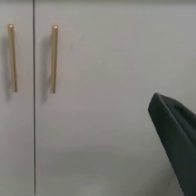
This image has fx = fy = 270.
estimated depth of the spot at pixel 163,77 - 602 millimetres
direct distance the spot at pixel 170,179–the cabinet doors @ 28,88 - 514 millimetres
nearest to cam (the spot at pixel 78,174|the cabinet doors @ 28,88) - the cabinet doors @ 28,88
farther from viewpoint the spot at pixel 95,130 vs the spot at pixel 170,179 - the spot at pixel 170,179
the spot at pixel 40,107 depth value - 604 millimetres
